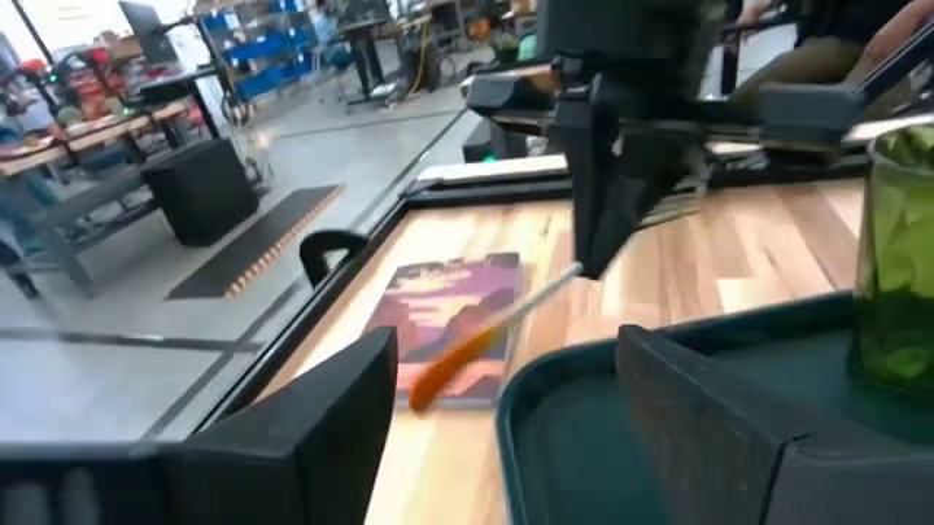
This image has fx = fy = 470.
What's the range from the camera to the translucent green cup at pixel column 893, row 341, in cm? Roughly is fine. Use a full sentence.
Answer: From the lens, the translucent green cup is about 29 centimetres away.
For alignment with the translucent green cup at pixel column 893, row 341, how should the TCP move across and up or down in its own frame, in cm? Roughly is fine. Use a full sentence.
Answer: Aligning the claw with the translucent green cup at pixel column 893, row 341 in the gripper's frame takes 26 centimetres to the right and 9 centimetres down.
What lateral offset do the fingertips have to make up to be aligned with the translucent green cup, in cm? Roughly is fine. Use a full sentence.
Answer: The lateral shift required before the jaws line up with the translucent green cup is 26 centimetres to the right.
